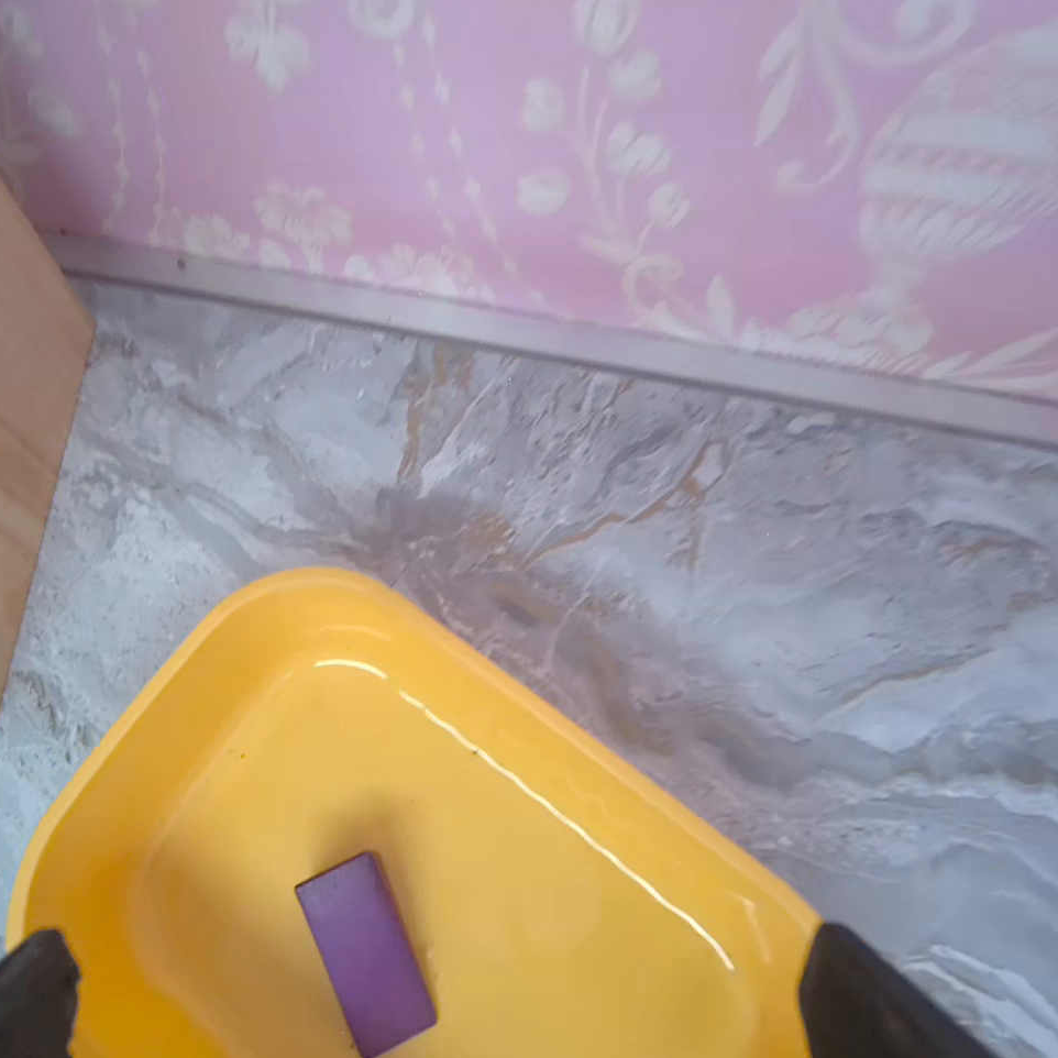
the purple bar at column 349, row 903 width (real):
3.0 centimeters.
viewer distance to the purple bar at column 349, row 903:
26.1 centimeters.
